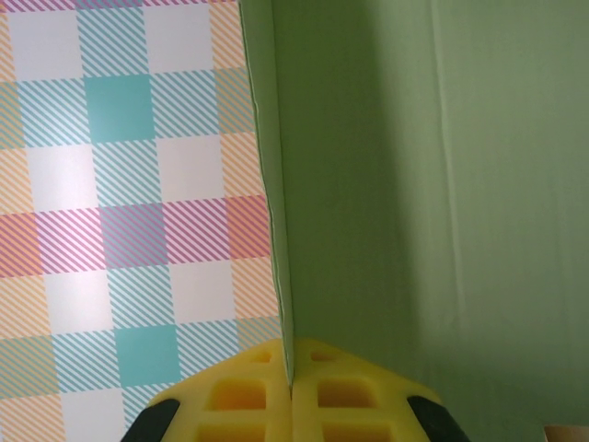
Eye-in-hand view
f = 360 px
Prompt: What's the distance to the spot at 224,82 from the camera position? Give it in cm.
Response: 49.3

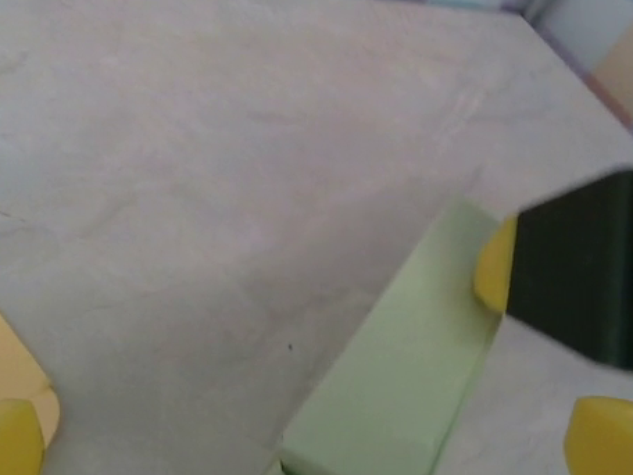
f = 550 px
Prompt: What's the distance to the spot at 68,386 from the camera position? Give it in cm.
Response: 24.1

